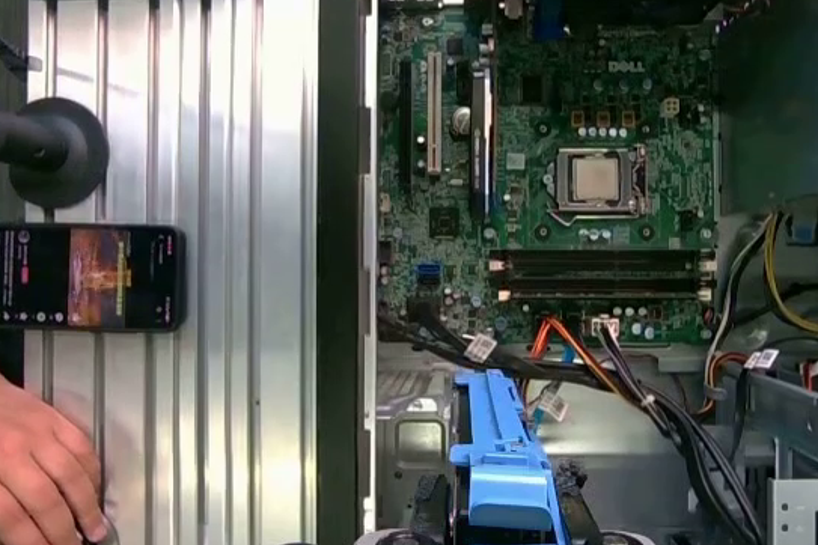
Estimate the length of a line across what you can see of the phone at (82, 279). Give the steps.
Actual size ≈ 7.8 cm
Edges: (82, 225), (82, 330)
Size in pixels = 330 − 225 = 105 px
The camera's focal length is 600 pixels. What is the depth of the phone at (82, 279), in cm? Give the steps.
Distance = focal length × actual size ÷ size in pixels = 600 × 7.8 ÷ 105 = 44.6 cm
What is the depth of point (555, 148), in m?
0.431
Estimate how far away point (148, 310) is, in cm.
43.5
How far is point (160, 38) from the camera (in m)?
0.452
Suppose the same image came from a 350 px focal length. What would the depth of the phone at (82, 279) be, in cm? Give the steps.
Distance = focal length × actual size ÷ size in pixels = 350 × 7.8 ÷ 105 = 26.0 cm
